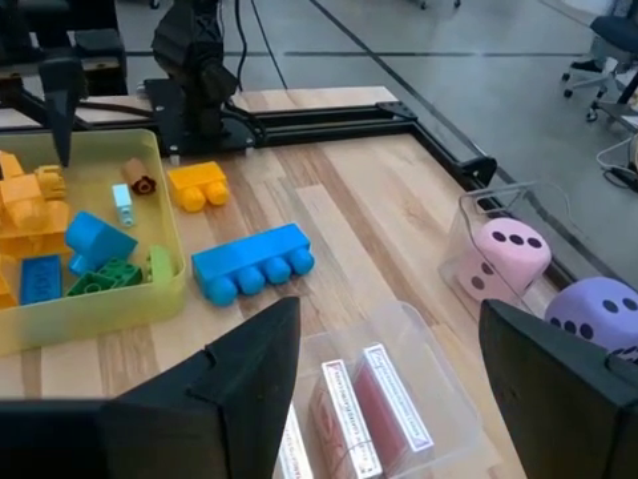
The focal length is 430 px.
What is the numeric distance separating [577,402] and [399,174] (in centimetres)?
64.6

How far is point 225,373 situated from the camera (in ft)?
0.221

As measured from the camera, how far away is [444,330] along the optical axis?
480 mm

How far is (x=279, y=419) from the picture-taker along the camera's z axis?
0.088 meters

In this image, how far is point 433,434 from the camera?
38.7cm

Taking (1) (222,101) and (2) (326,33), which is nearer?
(1) (222,101)

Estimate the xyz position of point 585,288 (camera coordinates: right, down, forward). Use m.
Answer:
(0.288, 0.052, 0.445)

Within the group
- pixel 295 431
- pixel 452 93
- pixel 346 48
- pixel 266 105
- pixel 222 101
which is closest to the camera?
pixel 295 431

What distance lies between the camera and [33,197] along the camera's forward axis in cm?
44.7

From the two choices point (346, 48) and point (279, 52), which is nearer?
point (279, 52)

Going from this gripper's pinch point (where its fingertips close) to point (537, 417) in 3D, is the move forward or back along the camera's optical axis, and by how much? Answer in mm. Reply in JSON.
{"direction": "back", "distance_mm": 31}

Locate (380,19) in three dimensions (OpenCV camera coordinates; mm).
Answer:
(602, -2126, 4150)

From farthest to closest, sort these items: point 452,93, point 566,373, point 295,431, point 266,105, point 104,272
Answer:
point 452,93
point 266,105
point 104,272
point 295,431
point 566,373

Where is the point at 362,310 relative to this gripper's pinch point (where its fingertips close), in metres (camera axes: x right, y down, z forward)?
(0.031, 0.061, 0.377)

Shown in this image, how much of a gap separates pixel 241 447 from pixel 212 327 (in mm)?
391

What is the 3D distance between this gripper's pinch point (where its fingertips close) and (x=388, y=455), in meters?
0.265

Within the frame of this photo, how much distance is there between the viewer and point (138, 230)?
0.519 metres

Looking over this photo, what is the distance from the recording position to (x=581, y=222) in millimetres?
2291

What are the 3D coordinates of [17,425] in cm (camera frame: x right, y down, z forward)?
(-2.5, 1.5, 3.7)

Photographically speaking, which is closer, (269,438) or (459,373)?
(269,438)

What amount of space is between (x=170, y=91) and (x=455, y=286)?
0.537 m

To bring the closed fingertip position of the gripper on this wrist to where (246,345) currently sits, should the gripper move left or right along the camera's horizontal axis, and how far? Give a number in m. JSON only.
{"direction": "left", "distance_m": 0.031}

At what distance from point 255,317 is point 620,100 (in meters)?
4.127

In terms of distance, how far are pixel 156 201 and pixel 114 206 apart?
0.046 metres

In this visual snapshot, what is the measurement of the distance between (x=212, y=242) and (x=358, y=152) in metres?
0.312

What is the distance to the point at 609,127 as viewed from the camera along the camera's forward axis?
323.9cm

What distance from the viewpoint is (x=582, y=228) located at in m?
2.264
